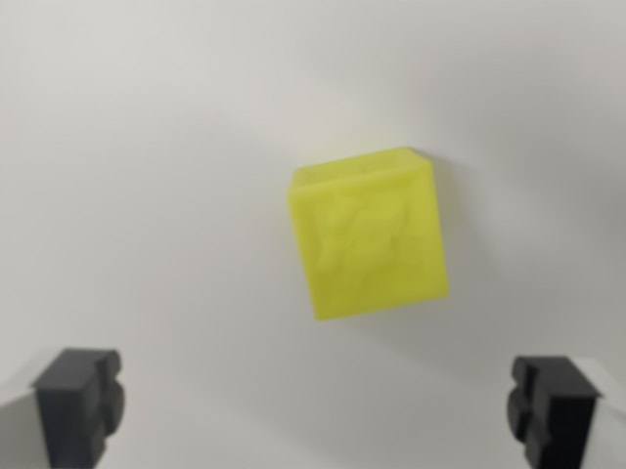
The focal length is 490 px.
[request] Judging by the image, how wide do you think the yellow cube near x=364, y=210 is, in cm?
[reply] Probably around 5 centimeters.
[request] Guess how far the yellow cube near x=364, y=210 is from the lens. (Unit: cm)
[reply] 18 centimeters, roughly.
